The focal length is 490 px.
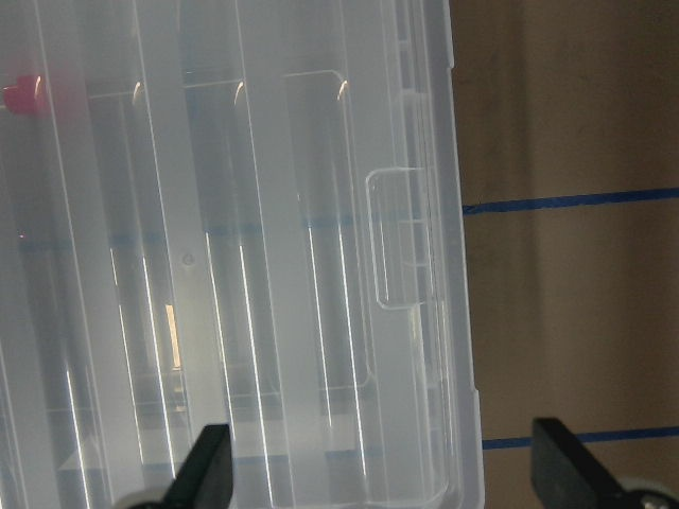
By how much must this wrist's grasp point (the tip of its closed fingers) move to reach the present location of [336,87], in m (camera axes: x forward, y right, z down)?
(0.287, -0.016, -0.209)

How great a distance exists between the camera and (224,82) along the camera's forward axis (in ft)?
1.47

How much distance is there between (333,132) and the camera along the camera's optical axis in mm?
453

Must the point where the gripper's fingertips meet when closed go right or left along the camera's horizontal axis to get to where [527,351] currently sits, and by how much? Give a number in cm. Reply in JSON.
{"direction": "right", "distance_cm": 17.2}

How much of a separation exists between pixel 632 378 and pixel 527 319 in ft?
0.40

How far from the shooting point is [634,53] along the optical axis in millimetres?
455

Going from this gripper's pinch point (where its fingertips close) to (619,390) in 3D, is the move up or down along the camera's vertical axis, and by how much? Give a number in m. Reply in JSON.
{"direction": "down", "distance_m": 0.078}

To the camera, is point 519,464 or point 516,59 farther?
point 519,464

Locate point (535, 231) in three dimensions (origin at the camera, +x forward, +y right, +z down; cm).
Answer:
(47.5, 18.6, -2.2)

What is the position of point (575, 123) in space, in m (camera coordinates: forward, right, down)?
(0.463, 0.220, -0.123)

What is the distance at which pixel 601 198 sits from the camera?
47.1cm

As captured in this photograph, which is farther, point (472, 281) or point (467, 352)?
point (472, 281)

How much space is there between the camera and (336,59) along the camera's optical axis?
0.44m

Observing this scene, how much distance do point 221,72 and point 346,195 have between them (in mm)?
159

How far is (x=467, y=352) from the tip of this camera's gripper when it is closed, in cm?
18.2

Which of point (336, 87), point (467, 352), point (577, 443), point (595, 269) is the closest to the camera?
point (577, 443)

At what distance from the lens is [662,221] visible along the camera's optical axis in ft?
1.55

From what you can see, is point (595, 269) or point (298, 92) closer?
point (298, 92)

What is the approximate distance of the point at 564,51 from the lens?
456mm

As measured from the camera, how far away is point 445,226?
32.1cm

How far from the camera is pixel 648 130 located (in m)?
0.46

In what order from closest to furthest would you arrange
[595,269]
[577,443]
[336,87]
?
[577,443]
[336,87]
[595,269]

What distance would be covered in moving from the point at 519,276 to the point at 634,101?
195 millimetres

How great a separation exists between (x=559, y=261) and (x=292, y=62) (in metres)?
0.32

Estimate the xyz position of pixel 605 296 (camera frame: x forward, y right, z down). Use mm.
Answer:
(481, 257, 41)

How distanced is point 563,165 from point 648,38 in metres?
0.14
